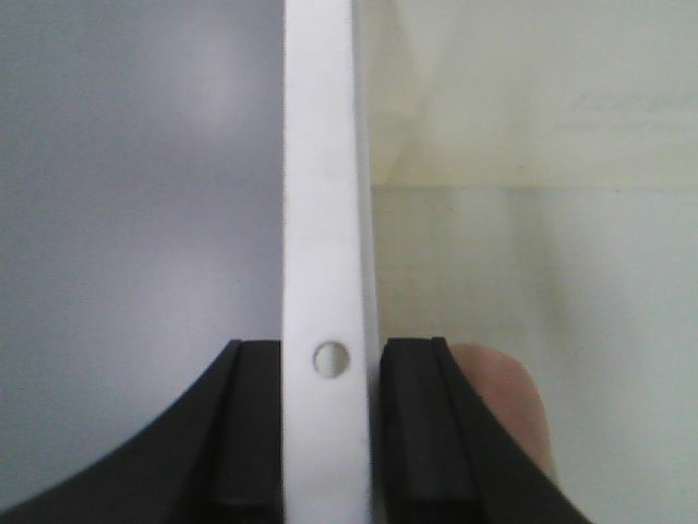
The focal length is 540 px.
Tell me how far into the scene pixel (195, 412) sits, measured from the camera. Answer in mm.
89 mm
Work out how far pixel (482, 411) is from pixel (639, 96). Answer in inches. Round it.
9 in
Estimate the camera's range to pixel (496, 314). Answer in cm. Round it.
34 cm
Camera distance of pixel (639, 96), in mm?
255 mm
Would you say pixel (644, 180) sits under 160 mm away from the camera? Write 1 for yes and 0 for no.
0
